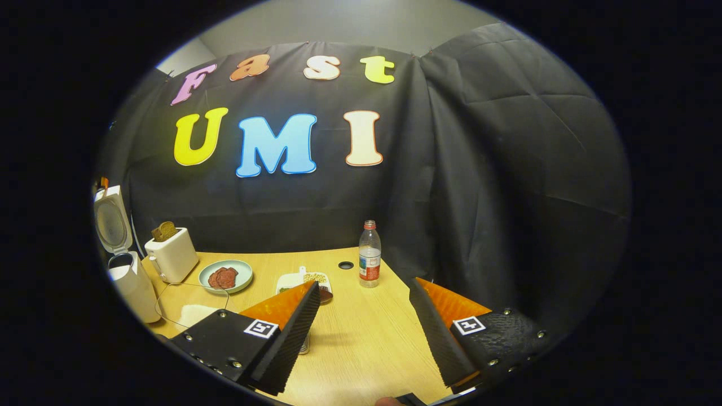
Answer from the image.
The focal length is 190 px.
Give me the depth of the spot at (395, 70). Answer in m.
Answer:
Looks like 0.718 m.
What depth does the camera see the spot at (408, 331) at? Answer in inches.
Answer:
Roughly 11.6 in from the viewpoint.
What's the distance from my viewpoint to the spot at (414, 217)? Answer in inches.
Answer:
The camera is 30.5 in from the spot at (414, 217).
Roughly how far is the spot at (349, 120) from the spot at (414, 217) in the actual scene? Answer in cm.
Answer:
Around 56.2 cm, point to point.
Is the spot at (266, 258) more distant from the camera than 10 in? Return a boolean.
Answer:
True
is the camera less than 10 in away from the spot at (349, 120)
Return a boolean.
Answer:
False
